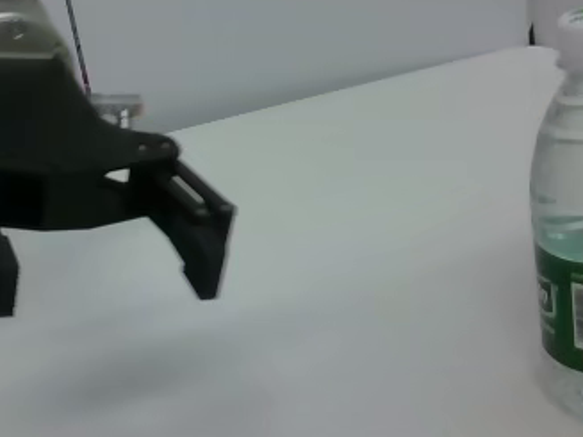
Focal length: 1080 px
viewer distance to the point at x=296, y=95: 0.96 m
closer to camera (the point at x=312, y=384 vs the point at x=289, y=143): The point at x=312, y=384
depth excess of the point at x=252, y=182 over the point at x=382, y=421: 0.28 m
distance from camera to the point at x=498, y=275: 0.63 m
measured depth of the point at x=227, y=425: 0.53 m
